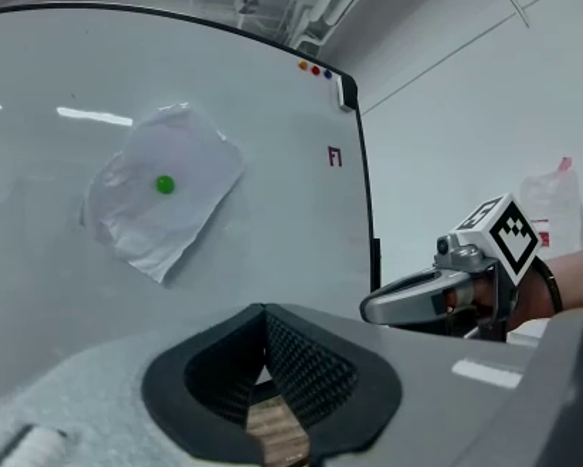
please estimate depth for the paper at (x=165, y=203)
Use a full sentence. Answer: Seen from the camera, the paper at (x=165, y=203) lies at a depth of 344mm.
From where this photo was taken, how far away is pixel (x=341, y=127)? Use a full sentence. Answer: Measured from the camera, pixel (x=341, y=127) is 619mm away.
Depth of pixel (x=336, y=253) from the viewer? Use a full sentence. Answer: From the lens, pixel (x=336, y=253) is about 594mm away.
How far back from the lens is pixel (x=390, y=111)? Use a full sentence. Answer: In this image, the depth of pixel (x=390, y=111) is roughly 1566mm.
